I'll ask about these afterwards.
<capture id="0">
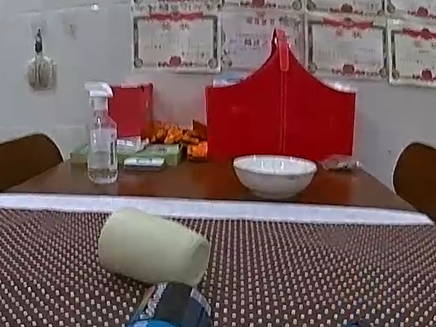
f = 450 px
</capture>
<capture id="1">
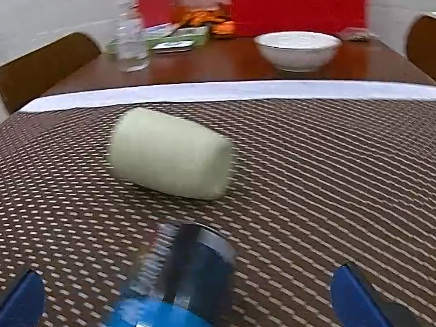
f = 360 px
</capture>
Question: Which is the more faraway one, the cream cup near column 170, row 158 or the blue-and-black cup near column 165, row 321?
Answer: The cream cup.

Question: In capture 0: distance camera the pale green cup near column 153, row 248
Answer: 47.1 cm.

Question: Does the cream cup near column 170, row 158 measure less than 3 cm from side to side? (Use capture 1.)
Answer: No.

